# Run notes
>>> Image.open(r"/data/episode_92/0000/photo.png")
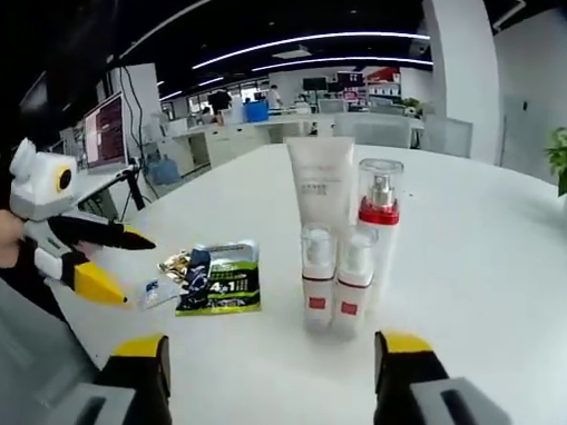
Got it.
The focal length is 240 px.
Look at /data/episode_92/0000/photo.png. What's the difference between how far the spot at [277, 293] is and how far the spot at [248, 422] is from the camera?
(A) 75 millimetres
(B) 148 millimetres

B

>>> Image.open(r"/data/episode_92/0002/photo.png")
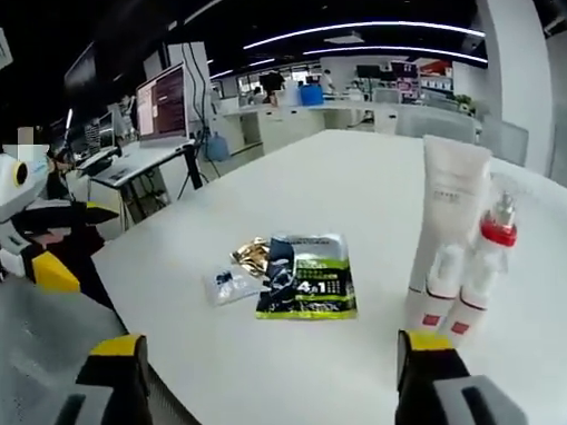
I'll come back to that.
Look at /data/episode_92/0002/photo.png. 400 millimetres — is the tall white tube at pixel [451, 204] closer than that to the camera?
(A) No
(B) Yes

B

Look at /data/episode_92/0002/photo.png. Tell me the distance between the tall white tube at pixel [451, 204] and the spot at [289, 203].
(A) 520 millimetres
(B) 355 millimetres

B

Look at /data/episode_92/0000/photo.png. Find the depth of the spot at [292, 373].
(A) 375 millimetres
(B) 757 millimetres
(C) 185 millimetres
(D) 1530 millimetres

C

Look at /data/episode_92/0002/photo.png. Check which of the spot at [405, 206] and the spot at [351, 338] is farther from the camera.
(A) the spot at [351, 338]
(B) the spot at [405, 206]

B

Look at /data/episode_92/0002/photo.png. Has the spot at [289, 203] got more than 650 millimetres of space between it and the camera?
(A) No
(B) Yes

A

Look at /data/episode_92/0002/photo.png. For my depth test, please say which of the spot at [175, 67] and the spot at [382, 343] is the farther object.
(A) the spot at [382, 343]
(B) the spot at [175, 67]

B

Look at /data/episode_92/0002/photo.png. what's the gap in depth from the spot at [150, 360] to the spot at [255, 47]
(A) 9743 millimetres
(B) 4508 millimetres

B

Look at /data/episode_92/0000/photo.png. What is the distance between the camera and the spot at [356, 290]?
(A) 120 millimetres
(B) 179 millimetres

B

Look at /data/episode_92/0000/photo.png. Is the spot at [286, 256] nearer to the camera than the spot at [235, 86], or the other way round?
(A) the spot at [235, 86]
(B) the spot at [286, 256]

B

